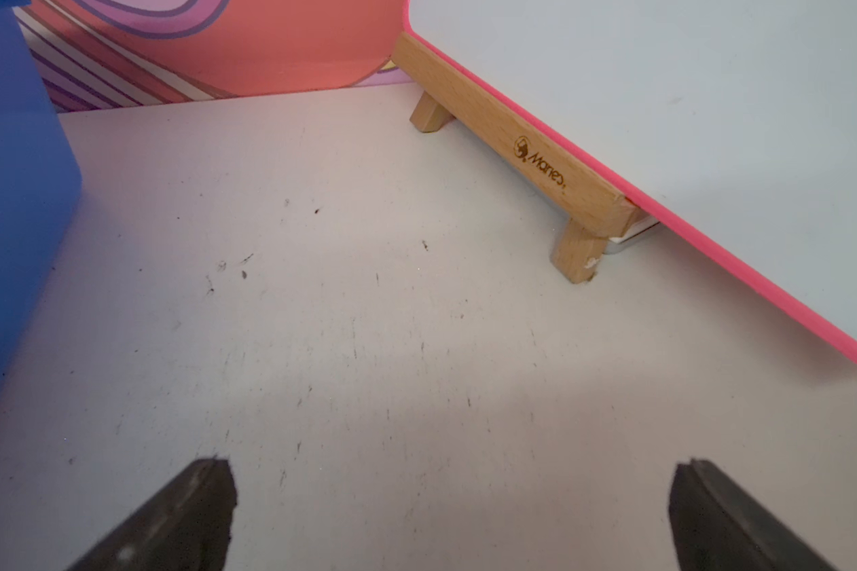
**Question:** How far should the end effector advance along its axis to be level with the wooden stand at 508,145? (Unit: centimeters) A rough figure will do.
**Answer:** Approximately 18 centimeters

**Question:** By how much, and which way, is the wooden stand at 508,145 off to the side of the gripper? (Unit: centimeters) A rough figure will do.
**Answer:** 2 centimeters to the right

